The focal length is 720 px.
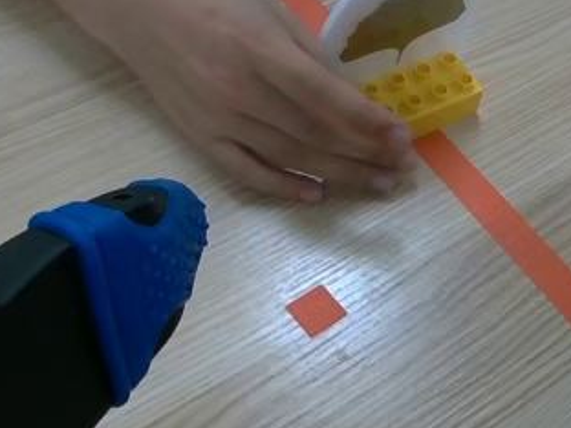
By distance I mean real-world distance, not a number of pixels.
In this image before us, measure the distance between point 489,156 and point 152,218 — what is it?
29.1cm

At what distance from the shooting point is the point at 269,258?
342 millimetres

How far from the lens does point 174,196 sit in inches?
4.37

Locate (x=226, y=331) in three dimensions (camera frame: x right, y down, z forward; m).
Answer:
(-0.025, 0.051, 0.324)

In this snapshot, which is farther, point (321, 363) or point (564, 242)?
point (564, 242)

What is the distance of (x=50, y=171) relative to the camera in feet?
1.244

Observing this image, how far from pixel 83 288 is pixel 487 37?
0.373m

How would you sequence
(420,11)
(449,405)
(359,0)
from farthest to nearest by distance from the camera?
(420,11)
(359,0)
(449,405)

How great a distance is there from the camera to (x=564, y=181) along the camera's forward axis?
35.6 cm

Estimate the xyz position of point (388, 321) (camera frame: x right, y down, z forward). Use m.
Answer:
(0.046, 0.048, 0.320)

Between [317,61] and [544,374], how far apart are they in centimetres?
17.5

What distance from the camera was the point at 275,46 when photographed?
32.5 cm

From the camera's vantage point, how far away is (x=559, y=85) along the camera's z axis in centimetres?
39.5

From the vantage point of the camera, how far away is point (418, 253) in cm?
33.9

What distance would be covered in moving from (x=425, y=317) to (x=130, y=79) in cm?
21.1

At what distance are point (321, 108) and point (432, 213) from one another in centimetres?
7.9

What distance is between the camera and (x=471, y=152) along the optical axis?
370mm

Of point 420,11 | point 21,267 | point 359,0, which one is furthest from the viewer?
point 420,11

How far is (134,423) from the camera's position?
304 millimetres

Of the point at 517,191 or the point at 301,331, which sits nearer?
the point at 301,331

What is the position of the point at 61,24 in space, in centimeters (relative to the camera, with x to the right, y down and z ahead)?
(-13.0, -11.1, 43.9)

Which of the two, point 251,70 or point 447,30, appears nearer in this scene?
point 251,70

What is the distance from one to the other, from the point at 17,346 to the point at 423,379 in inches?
9.57
